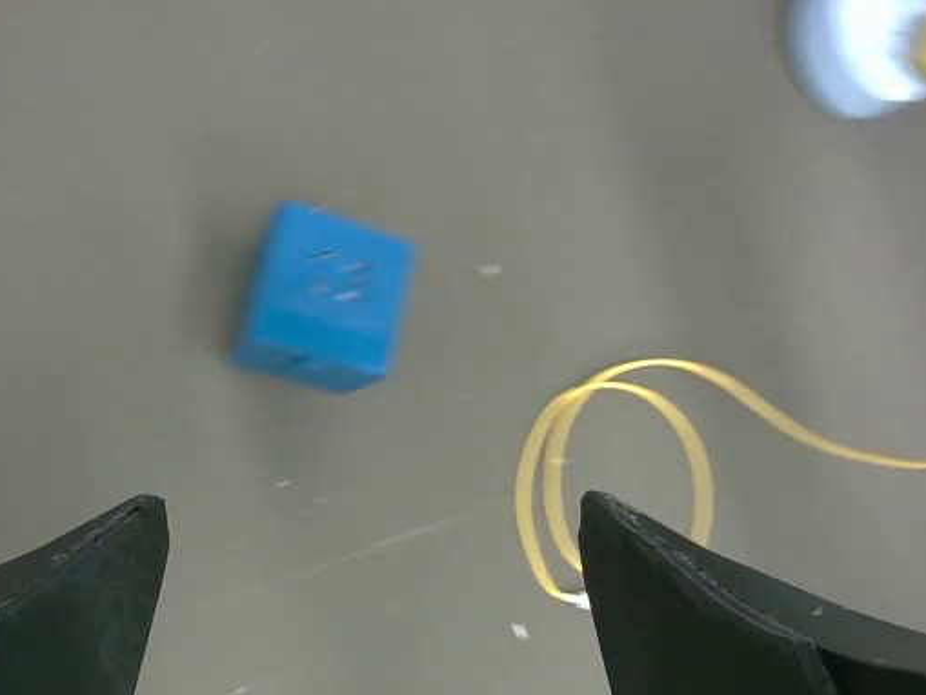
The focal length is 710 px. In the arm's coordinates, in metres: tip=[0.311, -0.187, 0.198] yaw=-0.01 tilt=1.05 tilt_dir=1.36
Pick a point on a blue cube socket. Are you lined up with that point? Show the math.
Blue cube socket: pixel (333, 277)
Spot straight below the gripper: (240, 519)
Offset right in the picture ≈ 0.025 m
Offset up in the picture ≈ 0.094 m
Picture right, in the arm's axes = (cos(yaw), sin(yaw)) = (cos(-0.01), sin(-0.01)) = (1.000, -0.010)
Picture up, in the arm's axes = (-sin(yaw), cos(yaw)) = (0.010, 1.000)
Move = offset right · picture right + offset up · picture up = 0.025 · (1.000, -0.010) + 0.094 · (0.010, 1.000) = (0.026, 0.094) m
Goal = tip + move = (0.311, -0.187) + (0.026, 0.094) = (0.337, -0.093) m
Distance to move = √(0.026² + 0.094²) = 0.098 m
Lined up (within 0.02 m)? 0.098 ≥ 0.02, so no
